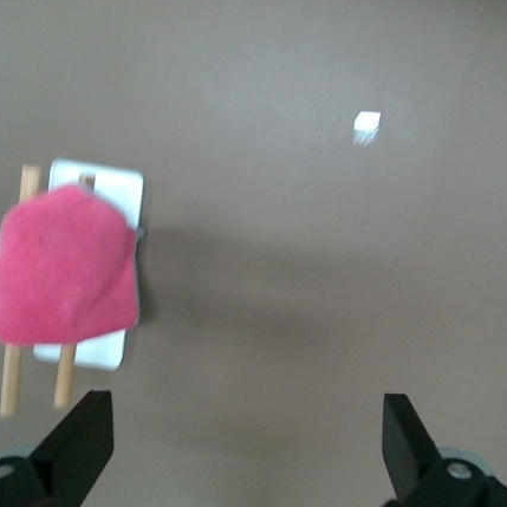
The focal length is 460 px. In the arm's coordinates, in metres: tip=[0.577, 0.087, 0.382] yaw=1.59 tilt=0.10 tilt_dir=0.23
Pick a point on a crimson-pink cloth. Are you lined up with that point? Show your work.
Crimson-pink cloth: pixel (60, 277)
Spot straight below the gripper: (263, 220)
Gap right in the picture ≈ -0.186 m
Gap up in the picture ≈ -0.026 m
Picture right, in the arm's axes = (cos(yaw), sin(yaw)) = (cos(1.59), sin(1.59)) = (-0.019, 1.000)
Picture up, in the arm's axes = (-sin(yaw), cos(yaw)) = (-1.000, -0.019)
Move = gap right × picture right + gap up × picture up = -0.186 × (-0.019, 1.000) + (-0.026) × (-1.000, -0.019) = (0.030, -0.186) m
New position = tip + move = (0.577, 0.087) + (0.030, -0.186) = (0.607, -0.099) m
Length of the move = √(0.030² + (-0.186)²) = 0.188 m
Lined up (within 0.02 m)? 0.188 ≥ 0.02, so no
